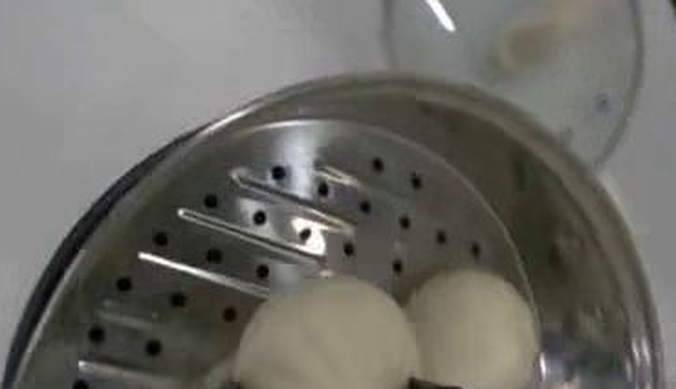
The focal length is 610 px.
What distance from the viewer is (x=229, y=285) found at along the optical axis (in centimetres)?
27.3

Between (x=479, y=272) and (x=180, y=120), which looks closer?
(x=479, y=272)

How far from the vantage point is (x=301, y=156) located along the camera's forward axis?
29.3 centimetres

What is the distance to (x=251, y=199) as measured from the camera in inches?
11.04

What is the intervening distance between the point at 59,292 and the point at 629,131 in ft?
1.897

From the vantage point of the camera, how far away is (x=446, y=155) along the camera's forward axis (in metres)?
0.316

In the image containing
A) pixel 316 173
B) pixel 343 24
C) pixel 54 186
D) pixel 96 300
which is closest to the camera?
pixel 96 300

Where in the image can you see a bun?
[327, 367]

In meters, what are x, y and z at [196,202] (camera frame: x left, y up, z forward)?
(0.064, -0.004, 0.269)

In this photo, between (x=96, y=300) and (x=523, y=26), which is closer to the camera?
(x=96, y=300)

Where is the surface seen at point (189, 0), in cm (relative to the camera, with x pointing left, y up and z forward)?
(10.3, 13.2, 42.6)

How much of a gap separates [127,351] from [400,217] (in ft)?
0.491

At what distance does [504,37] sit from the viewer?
0.531 meters

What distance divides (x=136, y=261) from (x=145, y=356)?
4.2 cm

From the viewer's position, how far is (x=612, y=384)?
315mm

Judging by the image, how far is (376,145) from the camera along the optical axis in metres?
0.311

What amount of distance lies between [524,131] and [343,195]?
0.292ft

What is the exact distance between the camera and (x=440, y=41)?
51.7 centimetres
